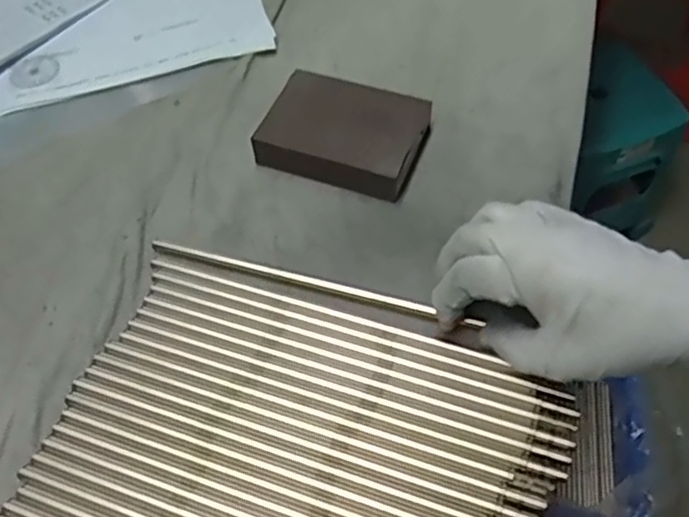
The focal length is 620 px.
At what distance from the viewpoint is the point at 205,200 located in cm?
39.1

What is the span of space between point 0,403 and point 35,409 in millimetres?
20

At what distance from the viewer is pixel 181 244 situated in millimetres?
370

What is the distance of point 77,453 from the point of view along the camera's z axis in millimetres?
303

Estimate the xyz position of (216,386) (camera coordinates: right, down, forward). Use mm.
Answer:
(-66, 66, 319)

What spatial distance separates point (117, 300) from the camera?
35.1cm

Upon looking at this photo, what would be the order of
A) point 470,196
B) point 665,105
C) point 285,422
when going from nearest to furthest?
point 285,422, point 470,196, point 665,105

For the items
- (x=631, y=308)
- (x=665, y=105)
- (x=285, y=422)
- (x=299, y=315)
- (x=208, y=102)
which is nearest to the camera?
(x=631, y=308)

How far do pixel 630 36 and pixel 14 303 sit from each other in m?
1.551

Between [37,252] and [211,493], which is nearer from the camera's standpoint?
[211,493]

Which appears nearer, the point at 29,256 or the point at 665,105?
the point at 29,256

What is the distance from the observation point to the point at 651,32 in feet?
4.848

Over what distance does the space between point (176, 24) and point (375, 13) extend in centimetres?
15.7

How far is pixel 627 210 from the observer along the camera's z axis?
1.295m

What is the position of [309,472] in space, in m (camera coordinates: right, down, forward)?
(-0.017, 0.101, 0.291)

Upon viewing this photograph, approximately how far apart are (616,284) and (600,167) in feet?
2.783

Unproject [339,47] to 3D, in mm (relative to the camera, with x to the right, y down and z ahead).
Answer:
(-3, -161, 471)

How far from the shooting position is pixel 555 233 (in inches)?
11.45

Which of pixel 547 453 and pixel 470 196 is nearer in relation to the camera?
pixel 547 453

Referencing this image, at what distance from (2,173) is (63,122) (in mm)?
55

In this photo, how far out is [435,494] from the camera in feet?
0.929

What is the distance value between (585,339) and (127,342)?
23.2 cm

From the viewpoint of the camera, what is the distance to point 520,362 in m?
0.301
